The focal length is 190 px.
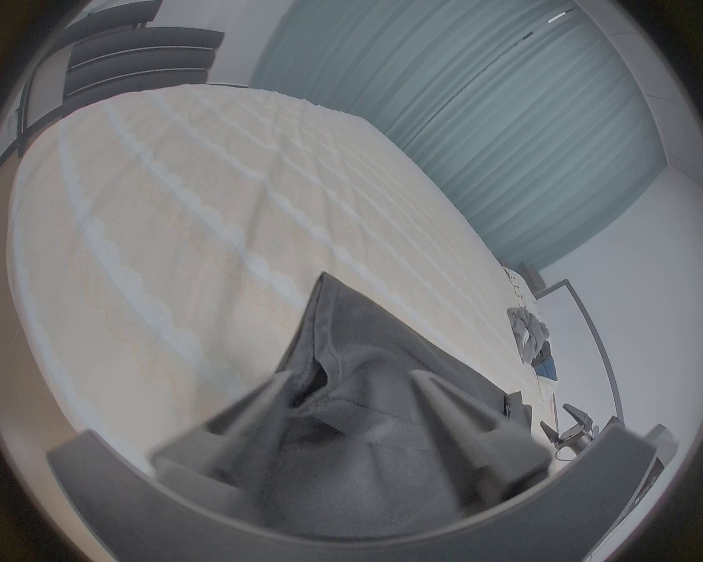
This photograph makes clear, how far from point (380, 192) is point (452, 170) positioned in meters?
1.282

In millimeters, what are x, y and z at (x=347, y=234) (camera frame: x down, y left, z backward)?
(-55, 3, -222)

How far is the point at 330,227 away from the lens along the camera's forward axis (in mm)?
209

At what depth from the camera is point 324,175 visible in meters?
0.263

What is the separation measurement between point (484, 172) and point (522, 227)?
583 millimetres

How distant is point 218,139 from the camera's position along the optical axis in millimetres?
170

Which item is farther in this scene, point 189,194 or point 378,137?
point 378,137

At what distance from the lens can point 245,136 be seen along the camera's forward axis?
0.204 m

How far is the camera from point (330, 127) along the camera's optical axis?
0.435 meters

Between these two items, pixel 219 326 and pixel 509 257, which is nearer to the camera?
pixel 219 326

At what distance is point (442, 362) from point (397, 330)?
67 millimetres

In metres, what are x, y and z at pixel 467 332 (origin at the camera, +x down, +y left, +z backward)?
(0.091, -0.207, -0.297)

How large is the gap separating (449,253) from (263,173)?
435 mm

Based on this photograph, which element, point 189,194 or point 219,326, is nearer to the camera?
point 219,326

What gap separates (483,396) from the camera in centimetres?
20.4

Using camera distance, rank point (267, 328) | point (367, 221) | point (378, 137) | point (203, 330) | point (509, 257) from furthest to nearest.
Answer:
point (509, 257)
point (378, 137)
point (367, 221)
point (267, 328)
point (203, 330)

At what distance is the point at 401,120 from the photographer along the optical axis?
3.618ft

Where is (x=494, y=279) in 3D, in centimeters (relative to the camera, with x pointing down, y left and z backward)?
(-0.5, -64.9, -73.0)

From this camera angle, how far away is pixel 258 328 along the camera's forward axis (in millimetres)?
116

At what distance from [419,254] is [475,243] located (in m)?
0.766

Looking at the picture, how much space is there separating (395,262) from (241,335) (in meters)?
0.208

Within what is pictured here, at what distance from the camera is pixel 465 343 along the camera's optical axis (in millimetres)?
274

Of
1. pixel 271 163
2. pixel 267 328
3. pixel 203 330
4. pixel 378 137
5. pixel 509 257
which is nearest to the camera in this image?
pixel 203 330
